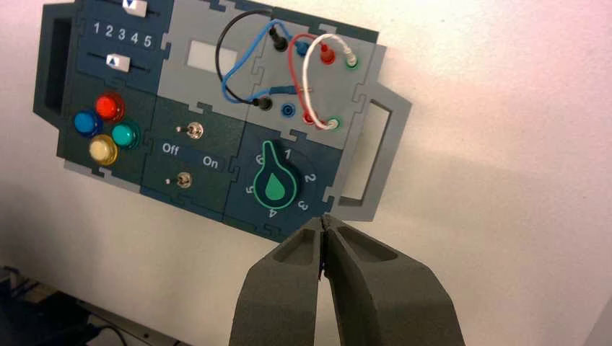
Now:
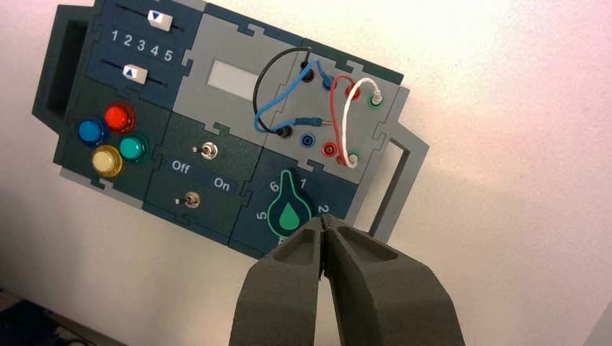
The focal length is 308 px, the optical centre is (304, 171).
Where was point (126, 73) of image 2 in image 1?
[109, 62]
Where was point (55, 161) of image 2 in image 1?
[58, 154]
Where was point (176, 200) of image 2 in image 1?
[167, 181]
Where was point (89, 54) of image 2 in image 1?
[76, 49]
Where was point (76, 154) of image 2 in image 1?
[76, 146]
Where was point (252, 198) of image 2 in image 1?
[241, 173]
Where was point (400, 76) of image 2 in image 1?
[376, 33]
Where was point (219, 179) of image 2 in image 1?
[208, 158]
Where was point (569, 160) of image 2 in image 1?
[575, 108]
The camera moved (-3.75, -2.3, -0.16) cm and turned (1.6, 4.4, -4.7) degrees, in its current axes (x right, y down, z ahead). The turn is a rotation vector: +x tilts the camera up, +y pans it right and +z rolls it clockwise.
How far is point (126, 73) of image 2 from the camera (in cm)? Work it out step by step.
Same point in image 1: (109, 62)
Lens distortion: small
Without the rotation = (109, 62) rotated by (-1.6, -4.4, 4.7) degrees = (86, 49)
Shift in x = 86 - 126 = -40 px
Pixels from centre = 86 - 304 = -218 px
Depth = (focal length * move right - pixels from centre * move ahead) / shift = (308 * (-3.75) - (-218) * (-0.16)) / (-40) = (-1155 - 34.88) / (-40) = -1189.88 / (-40) = 29.7 cm
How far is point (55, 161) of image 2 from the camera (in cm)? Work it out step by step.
Same point in image 1: (58, 154)
Lens distortion: small
Without the rotation = (58, 154) rotated by (-1.6, -4.4, 4.7) degrees = (19, 139)
Shift in x = 19 - 55 = -36 px
Pixels from centre = 19 - 304 = -285 px
Depth = (focal length * move right - pixels from centre * move ahead) / shift = (308 * (-3.75) - (-285) * (-0.16)) / (-36) = (-1155 - 45.6) / (-36) = -1200.6 / (-36) = 33.3 cm
